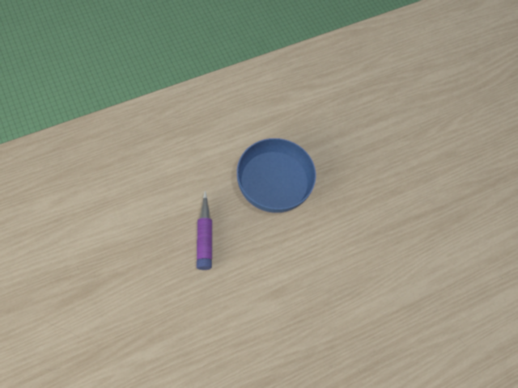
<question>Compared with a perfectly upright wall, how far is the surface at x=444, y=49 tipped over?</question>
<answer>roughly 90°</answer>
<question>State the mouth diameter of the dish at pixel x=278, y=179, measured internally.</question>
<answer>roughly 3.4 inches</answer>
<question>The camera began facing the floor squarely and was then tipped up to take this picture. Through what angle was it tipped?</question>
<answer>roughly 25°</answer>
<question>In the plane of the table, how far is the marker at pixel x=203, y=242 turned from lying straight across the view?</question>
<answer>roughly 88°</answer>
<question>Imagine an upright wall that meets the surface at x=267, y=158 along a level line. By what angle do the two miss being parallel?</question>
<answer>roughly 90°</answer>
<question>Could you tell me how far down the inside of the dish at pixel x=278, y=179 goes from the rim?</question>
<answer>roughly 0.9 inches</answer>
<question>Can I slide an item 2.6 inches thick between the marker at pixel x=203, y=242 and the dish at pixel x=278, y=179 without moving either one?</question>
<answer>no</answer>
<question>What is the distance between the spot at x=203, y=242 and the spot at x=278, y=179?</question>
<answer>roughly 4.6 inches</answer>
